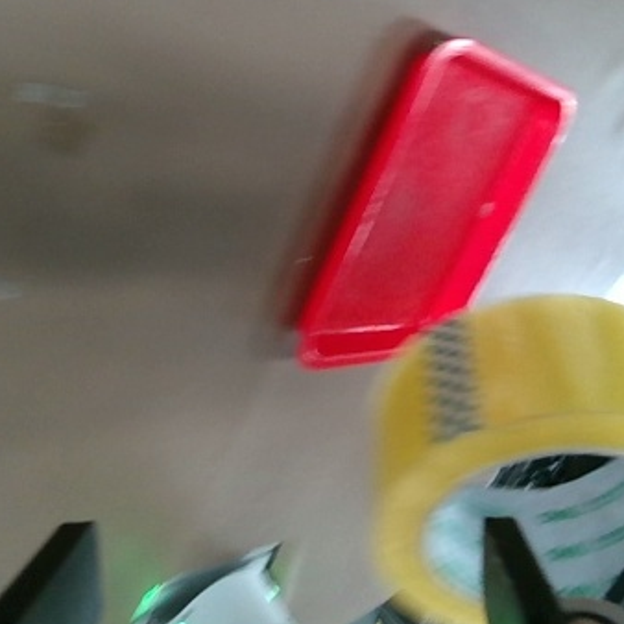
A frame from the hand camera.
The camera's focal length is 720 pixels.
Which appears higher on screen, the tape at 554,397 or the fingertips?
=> the tape at 554,397
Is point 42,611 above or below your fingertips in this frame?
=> below
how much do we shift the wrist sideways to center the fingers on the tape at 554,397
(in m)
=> right by 0.067
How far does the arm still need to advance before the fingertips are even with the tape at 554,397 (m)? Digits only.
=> 0.026
